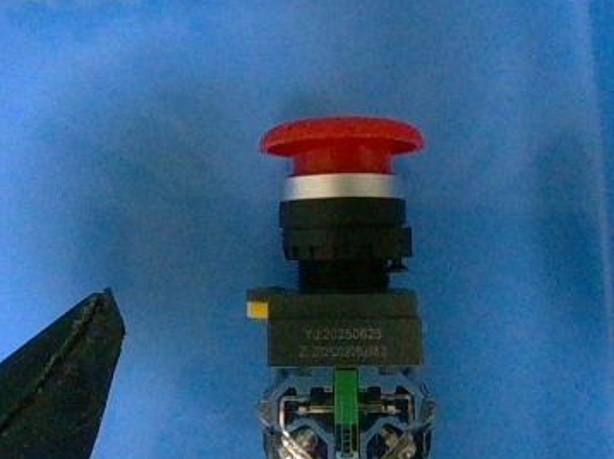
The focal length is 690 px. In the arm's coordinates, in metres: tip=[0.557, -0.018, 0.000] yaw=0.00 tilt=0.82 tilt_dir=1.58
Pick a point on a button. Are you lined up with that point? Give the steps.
Button: at (340, 324)
Where the gripper would land if it went straight down: (366, 317)
Offset right in the picture ≈ -0.006 m
Offset up in the picture ≈ -0.001 m
Picture right, in the arm's axes = (cos(yaw), sin(yaw)) = (cos(0.00), sin(0.00)) = (1.000, 0.000)
Picture up, in the arm's axes = (-sin(yaw), cos(yaw)) = (0.000, 1.000)
Move = offset right · picture right + offset up · picture up = -0.006 · (1.000, 0.000) + (-0.001) · (0.000, 1.000) = (-0.006, -0.001) m
New position = tip + move = (0.557, -0.018) + (-0.006, -0.001) = (0.551, -0.019) m
Distance to move = √((-0.006)² + (-0.001)²) = 0.006 m
Lined up (within 0.02 m)? 0.006 < 0.02, so yes
